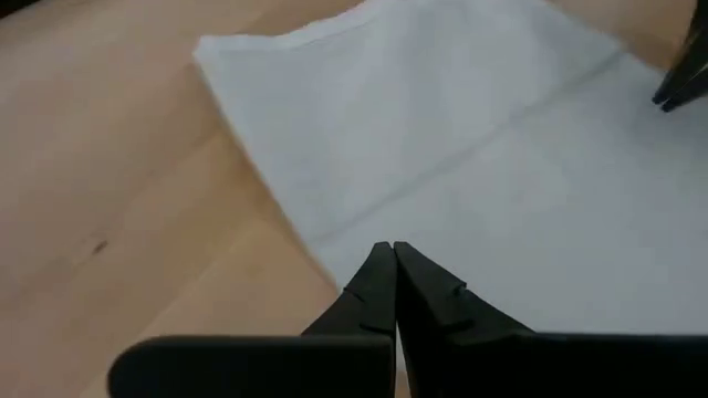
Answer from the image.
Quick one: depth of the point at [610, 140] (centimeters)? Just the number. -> 19.7
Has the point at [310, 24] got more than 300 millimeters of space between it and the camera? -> no
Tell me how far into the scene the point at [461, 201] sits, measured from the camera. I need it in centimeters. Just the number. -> 16.9
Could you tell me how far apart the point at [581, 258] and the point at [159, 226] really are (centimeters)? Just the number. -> 18.4
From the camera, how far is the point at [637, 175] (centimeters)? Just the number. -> 18.6
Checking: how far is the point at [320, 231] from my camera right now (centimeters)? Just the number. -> 15.5
